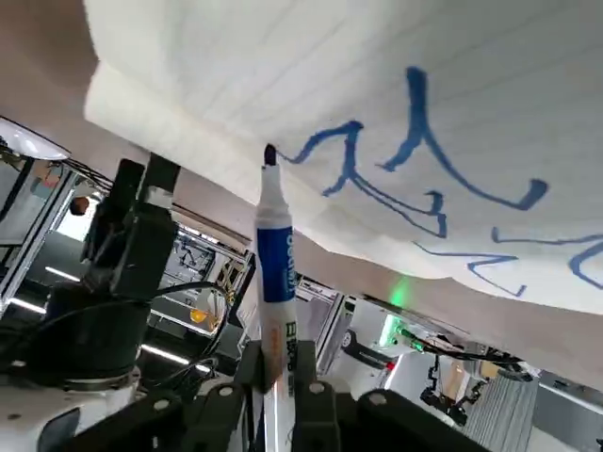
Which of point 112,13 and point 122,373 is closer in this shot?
point 112,13

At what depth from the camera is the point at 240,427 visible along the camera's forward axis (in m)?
0.102

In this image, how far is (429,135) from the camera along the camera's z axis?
0.287 ft

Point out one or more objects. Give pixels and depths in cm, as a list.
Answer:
- marker (278, 273): 12.8 cm

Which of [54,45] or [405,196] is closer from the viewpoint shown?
[405,196]

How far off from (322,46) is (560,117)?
0.151 feet

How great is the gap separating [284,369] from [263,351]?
1.0 cm

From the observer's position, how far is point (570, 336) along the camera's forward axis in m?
0.273

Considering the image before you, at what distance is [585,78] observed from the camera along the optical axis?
0.181 ft

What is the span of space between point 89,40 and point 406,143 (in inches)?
4.93

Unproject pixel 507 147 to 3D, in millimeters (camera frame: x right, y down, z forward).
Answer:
(45, -18, 79)

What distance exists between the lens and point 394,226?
0.169 meters

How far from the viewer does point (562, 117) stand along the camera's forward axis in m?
0.064

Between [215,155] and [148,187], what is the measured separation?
109 mm

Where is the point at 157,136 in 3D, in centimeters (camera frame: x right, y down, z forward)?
(-6.5, -4.1, 16.4)

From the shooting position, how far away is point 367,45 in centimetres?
6.7

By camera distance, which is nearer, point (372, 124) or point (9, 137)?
point (372, 124)

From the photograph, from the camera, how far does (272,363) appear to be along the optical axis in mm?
133
